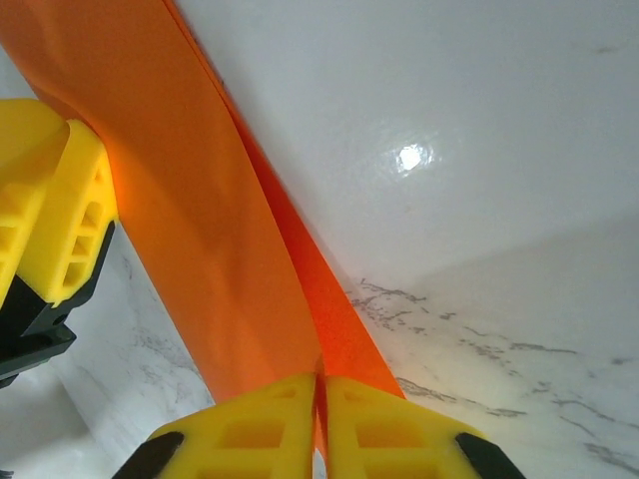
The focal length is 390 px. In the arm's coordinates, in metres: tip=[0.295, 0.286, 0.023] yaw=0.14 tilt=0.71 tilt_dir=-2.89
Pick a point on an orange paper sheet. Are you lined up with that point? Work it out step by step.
Orange paper sheet: pixel (258, 306)
Spot straight below the gripper: (340, 377)
Error right in the image ≈ -0.029 m
Error up in the image ≈ 0.007 m
Image right, in the arm's axes = (cos(yaw), sin(yaw)) = (cos(0.14), sin(0.14)) = (0.990, 0.140)
Image up, in the arm's axes = (-sin(yaw), cos(yaw)) = (-0.140, 0.990)
Move = error right × image right + error up × image up = -0.029 × (0.990, 0.140) + 0.007 × (-0.140, 0.990) = (-0.030, 0.003) m
Goal = tip + move = (0.295, 0.286) + (-0.030, 0.003) = (0.265, 0.289) m
Distance to move = √((-0.030)² + 0.003²) = 0.030 m
Lined up (within 0.02 m)? 0.030 ≥ 0.02, so no
